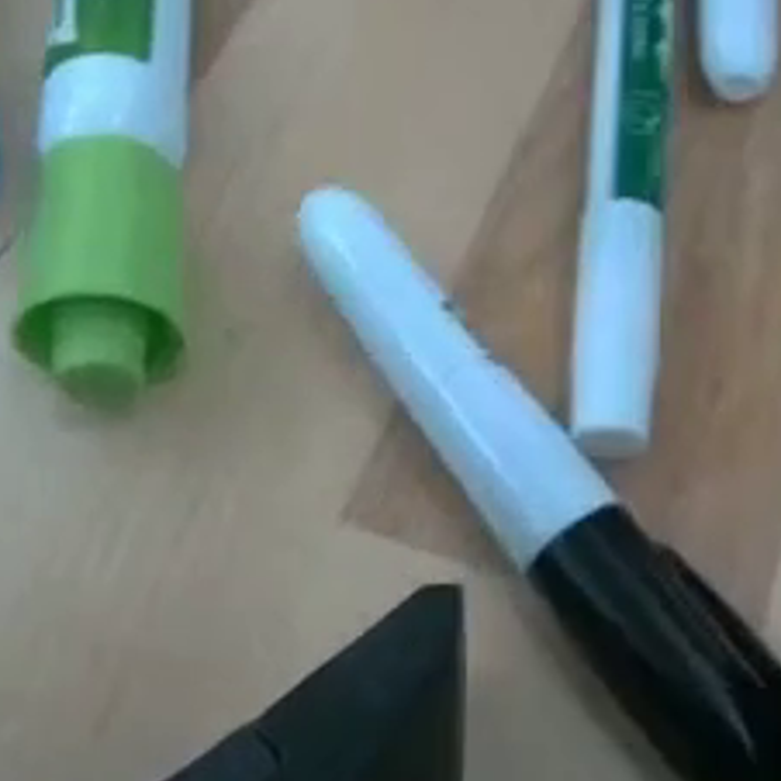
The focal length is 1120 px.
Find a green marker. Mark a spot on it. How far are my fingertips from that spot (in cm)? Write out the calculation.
Where the fingertips would meet: pixel (636, 621), depth ~ 10.9 cm
Green marker: pixel (101, 250), depth ~ 11.7 cm
Forward = object depth - fingertip depth = 11.7 - 10.9 = 0.8 cm
Right of the fingertips ~ -5.5 cm
Down from the fingertips ~ -3.7 cm
Straight-line distance = sqrt(forward**2 + right**2 + down**2) = sqrt(0.8**2 + (-5.5)**2 + (-3.7)**2) = 6.7 cm
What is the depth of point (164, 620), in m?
0.11
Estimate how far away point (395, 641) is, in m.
0.09
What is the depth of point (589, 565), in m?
0.11
